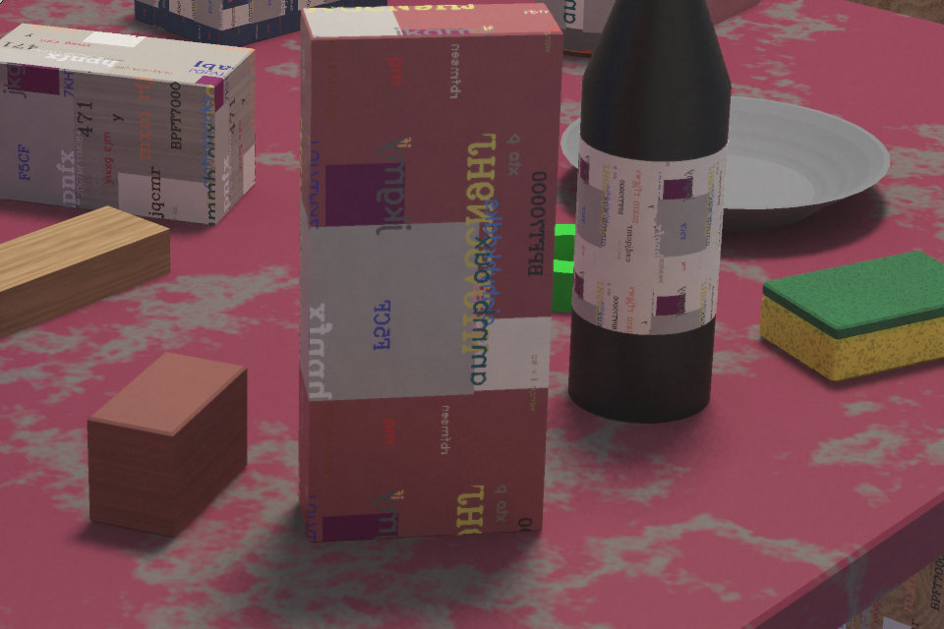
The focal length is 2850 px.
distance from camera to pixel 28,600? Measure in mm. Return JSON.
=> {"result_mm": 1023}
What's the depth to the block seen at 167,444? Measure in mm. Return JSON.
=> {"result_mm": 1052}
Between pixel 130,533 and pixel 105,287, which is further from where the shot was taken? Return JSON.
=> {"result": "pixel 105,287"}
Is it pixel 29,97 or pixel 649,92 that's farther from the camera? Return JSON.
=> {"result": "pixel 29,97"}
